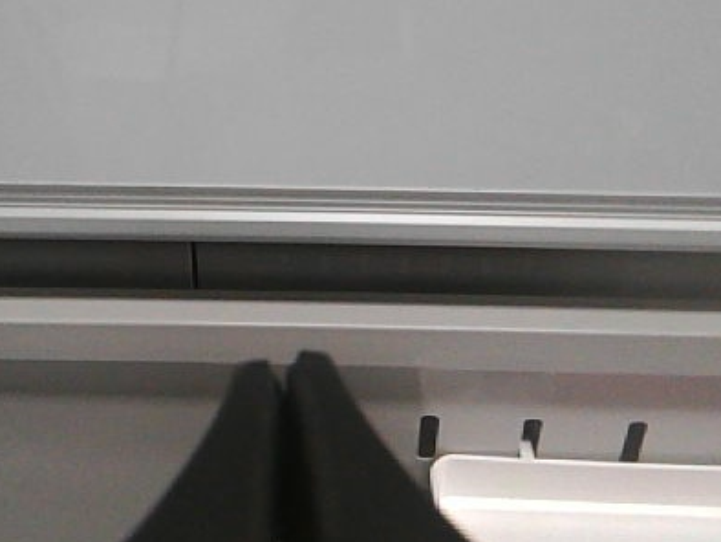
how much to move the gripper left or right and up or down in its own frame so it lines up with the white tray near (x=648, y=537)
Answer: right by 151 millimetres / down by 198 millimetres
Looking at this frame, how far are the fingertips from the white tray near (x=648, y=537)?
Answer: 318 millimetres
